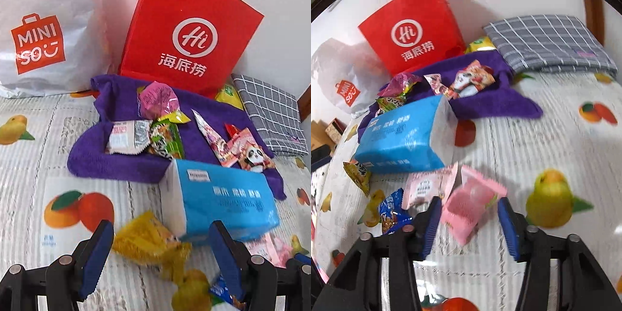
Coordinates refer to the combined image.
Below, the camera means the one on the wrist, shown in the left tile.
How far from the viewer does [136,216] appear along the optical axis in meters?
0.209

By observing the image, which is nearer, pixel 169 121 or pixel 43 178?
pixel 43 178

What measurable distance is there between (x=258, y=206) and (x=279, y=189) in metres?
0.152

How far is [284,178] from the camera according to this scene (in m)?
0.367

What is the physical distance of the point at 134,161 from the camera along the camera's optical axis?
216 millimetres

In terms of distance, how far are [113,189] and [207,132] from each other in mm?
193

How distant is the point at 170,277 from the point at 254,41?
0.568 meters

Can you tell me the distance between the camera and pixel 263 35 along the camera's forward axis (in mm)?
370

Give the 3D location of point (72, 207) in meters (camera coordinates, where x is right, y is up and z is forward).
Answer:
(-0.096, -0.057, 0.189)

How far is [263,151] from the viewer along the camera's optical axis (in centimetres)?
33.9

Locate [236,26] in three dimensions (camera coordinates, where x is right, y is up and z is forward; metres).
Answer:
(0.149, 0.251, 0.263)

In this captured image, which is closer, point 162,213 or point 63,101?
point 162,213

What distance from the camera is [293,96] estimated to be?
1.732ft

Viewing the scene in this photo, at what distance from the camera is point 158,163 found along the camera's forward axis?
22.4 centimetres

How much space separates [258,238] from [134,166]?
0.671ft

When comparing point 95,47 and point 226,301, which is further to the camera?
point 95,47

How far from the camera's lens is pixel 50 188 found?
7.62 inches

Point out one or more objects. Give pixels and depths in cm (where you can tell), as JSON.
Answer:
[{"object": "yellow packet", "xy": [149, 242], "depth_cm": 15.2}, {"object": "purple towel", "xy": [119, 160], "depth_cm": 21.1}, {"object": "red Hi bag", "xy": [188, 30], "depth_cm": 27.2}, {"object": "white Miniso bag", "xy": [41, 36]}, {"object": "grey checked cloth", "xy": [272, 117], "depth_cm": 46.1}, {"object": "blue tissue pack", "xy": [222, 198], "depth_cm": 18.7}]
